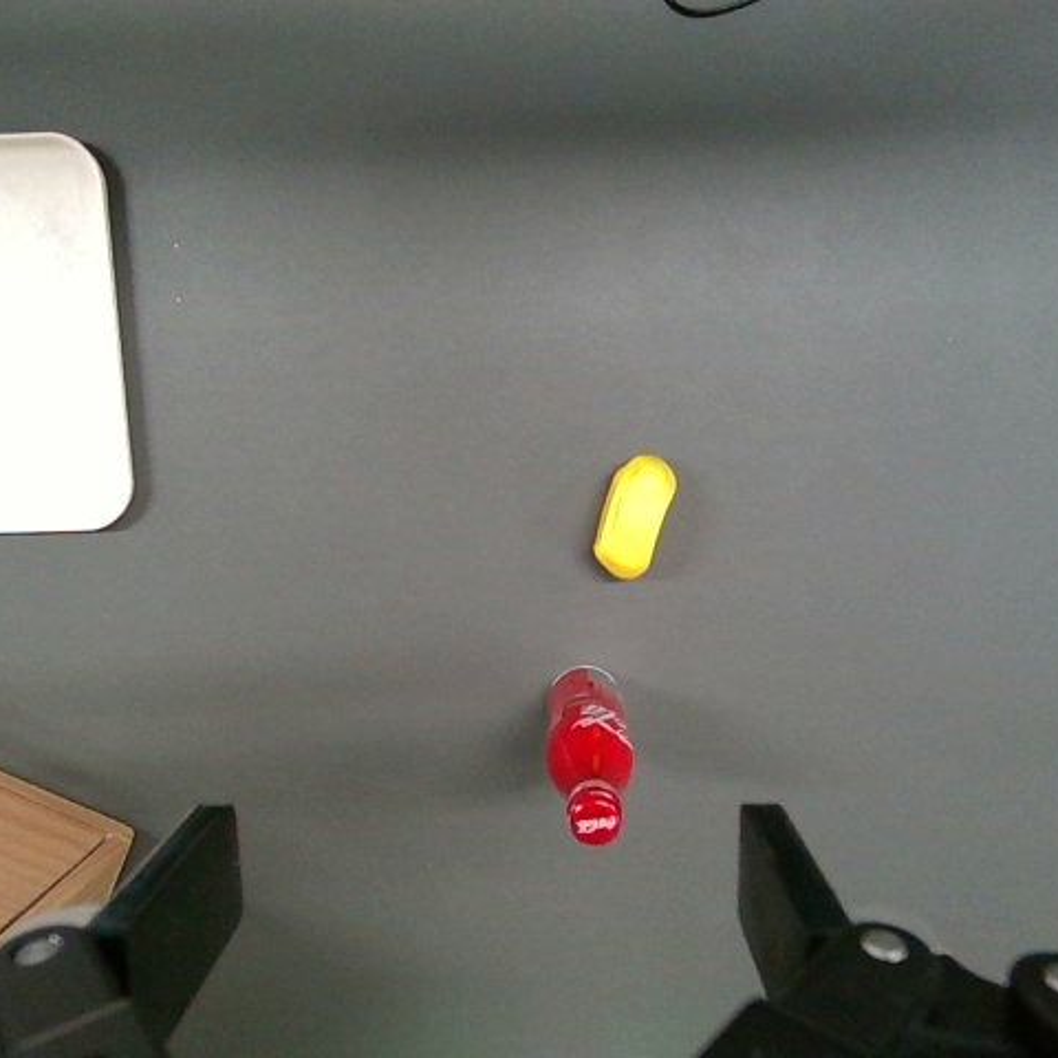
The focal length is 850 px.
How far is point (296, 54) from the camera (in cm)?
55.9
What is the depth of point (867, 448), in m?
0.591
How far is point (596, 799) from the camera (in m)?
0.442
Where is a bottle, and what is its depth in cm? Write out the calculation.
Position in the image: (589, 739)
Edge pixels: (547, 756), (631, 756)
Span in the image = 631 - 547 = 84 px
True span: about 4.9 cm
Distance = focal length * true span / span in the image = 850 * 4.9 / 84 = 49.6 cm
